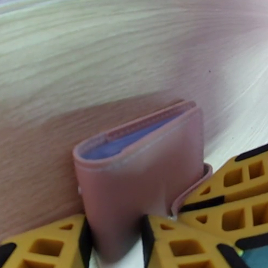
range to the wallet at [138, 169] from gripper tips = 1.1in
